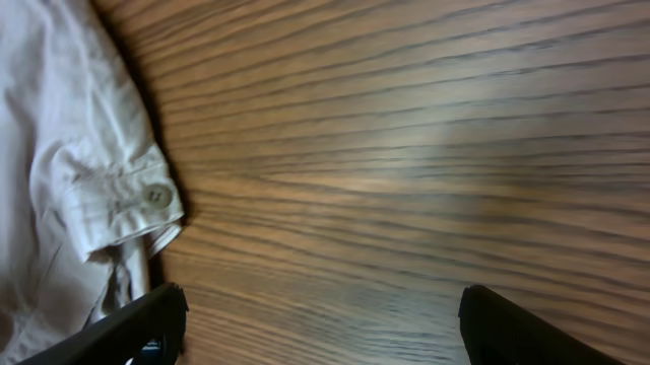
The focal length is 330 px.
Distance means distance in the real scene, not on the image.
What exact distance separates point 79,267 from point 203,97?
0.455 feet

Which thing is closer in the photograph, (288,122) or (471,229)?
(471,229)

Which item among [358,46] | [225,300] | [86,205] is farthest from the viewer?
[225,300]

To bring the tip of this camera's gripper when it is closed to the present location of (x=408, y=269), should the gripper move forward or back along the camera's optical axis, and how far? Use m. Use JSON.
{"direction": "forward", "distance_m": 0.061}

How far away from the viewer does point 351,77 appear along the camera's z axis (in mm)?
158

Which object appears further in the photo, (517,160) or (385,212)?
(385,212)

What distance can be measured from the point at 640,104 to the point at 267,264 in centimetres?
17.8

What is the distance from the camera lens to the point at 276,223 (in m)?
0.18

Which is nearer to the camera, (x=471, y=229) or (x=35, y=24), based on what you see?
(x=471, y=229)

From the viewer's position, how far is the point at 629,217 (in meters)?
0.12

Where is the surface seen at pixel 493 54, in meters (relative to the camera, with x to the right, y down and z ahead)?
(0.070, -0.052, 0.134)

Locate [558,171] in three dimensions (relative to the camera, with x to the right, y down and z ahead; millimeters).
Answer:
(93, -4, 129)

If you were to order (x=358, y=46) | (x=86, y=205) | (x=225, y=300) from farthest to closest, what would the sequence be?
(x=225, y=300) → (x=86, y=205) → (x=358, y=46)

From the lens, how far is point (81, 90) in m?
0.18

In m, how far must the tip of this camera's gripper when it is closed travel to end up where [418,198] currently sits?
0.08

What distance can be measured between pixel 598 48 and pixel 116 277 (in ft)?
0.91

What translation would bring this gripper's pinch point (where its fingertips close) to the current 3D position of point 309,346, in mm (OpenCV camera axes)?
(-7, 57, 87)

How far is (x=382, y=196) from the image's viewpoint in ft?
0.52

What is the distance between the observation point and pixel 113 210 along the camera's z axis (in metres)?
0.18

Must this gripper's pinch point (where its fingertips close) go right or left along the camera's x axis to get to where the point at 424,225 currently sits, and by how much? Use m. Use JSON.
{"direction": "right", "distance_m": 0.047}

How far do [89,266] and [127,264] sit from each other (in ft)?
0.08

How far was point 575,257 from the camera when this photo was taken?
0.13 meters

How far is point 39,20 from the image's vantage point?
18.4cm

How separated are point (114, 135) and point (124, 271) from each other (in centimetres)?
8.8

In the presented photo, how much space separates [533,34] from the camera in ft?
0.42

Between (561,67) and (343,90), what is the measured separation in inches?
3.49

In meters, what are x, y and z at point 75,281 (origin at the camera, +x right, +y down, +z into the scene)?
(-0.164, 0.067, 0.217)
